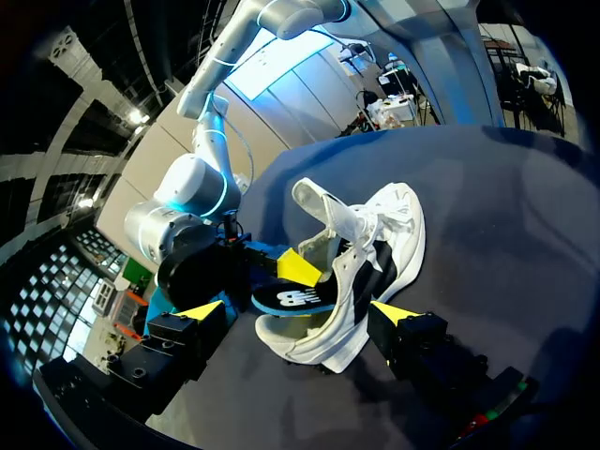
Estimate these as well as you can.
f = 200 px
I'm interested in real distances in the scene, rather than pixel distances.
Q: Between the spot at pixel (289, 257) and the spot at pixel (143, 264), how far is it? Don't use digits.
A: two hundred eighty-one centimetres
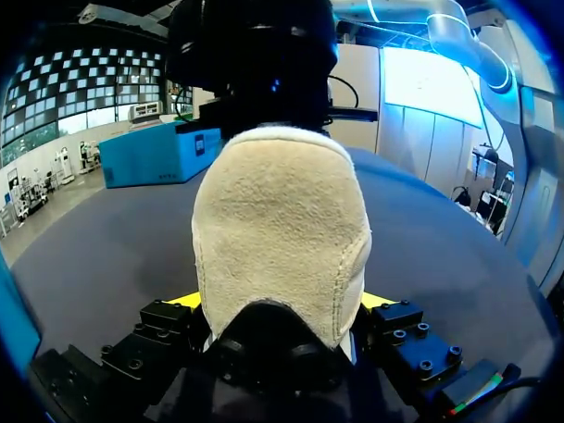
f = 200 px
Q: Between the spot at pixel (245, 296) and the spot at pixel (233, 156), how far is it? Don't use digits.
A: five centimetres
